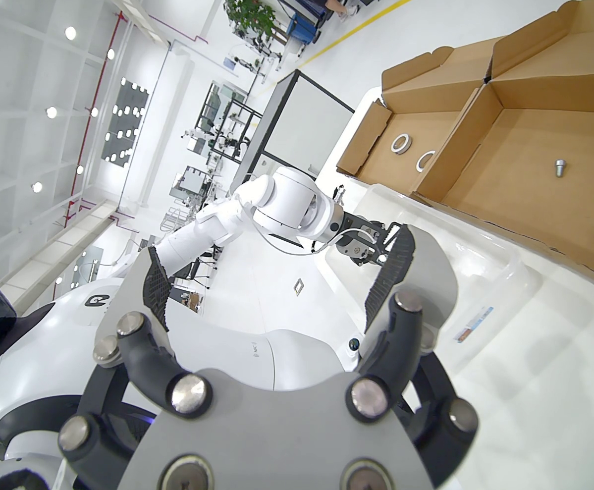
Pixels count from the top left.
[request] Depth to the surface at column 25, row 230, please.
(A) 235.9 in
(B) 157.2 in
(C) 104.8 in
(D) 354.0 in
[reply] B
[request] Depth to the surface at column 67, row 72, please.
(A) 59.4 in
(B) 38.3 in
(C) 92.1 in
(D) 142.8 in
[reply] D
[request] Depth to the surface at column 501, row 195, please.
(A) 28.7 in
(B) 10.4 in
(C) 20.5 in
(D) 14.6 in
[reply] D
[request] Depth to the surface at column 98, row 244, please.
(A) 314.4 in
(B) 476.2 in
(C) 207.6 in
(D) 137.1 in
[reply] C
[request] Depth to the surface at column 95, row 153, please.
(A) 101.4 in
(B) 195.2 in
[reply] B
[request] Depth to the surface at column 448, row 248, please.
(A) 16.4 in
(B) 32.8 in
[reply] A
